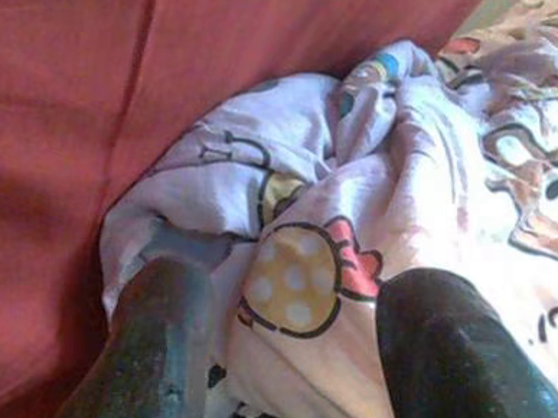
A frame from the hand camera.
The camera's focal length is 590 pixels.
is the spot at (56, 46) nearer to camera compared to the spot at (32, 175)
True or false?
true
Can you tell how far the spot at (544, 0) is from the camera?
about 1052 millimetres
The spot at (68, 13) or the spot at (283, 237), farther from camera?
the spot at (283, 237)
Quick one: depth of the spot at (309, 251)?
about 323 millimetres
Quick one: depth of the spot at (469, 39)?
about 927 millimetres
